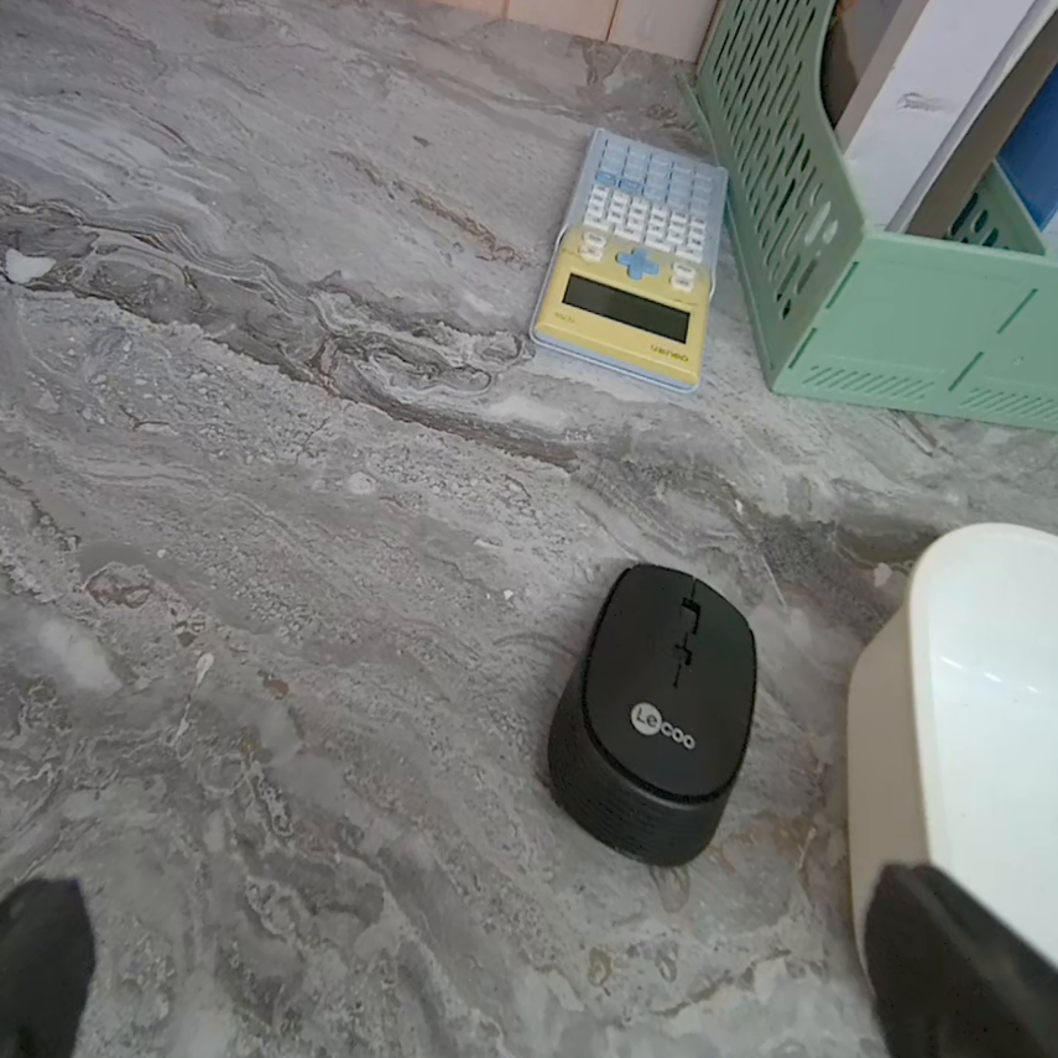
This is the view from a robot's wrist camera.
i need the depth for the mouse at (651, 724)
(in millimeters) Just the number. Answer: 250
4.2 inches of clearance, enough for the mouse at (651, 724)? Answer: yes
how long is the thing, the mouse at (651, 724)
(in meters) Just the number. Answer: 0.087
